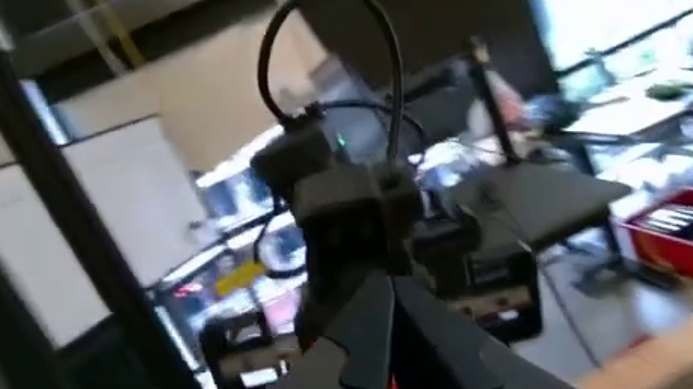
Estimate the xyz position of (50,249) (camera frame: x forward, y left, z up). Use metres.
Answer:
(2.394, 1.471, -0.275)

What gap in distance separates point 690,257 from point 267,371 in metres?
2.468

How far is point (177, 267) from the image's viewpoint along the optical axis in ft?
9.708

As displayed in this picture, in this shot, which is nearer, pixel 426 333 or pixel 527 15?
pixel 426 333

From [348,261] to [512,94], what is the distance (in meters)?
3.403

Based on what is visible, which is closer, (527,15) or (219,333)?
(219,333)

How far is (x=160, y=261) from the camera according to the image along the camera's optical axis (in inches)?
113.32

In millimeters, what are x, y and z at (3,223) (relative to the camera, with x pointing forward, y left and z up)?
(2272, 1618, -140)

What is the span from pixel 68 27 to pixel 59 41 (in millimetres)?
103

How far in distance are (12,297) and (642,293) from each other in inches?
116.96

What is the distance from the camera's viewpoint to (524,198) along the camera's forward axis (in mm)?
1174

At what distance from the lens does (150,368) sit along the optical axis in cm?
54.2

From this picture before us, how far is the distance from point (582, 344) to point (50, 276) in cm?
252.1

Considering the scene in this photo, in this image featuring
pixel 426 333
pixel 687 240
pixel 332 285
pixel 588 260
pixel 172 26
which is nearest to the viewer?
pixel 426 333

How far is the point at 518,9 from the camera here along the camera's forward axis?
3.379 metres

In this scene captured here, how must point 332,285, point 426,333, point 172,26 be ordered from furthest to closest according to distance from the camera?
point 172,26
point 332,285
point 426,333

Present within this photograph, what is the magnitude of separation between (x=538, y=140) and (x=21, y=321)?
110.12 inches

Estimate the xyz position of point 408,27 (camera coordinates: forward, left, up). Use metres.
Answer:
(3.327, -0.418, 1.124)

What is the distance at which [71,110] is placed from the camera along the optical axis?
3.172 metres

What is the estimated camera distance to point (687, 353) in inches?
30.61

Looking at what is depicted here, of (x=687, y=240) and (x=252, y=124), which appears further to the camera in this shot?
(x=252, y=124)

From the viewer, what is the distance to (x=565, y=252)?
2.936 meters

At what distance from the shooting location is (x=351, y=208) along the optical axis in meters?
0.250
